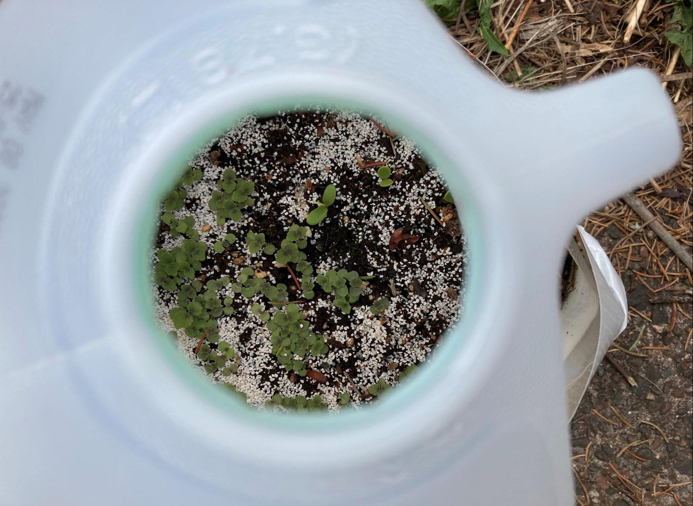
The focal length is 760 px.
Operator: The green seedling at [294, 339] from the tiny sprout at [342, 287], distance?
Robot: approx. 2.1 centimetres
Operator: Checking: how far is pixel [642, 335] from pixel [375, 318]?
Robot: approx. 10.8 centimetres
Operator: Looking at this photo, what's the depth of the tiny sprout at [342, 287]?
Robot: approx. 21.7 centimetres
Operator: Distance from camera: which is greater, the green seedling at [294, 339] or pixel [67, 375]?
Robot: the green seedling at [294, 339]
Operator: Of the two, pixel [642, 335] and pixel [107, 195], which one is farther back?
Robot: pixel [642, 335]
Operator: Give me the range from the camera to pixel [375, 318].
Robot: approx. 22.3 centimetres
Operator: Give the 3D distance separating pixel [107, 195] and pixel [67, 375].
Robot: approx. 4.2 centimetres
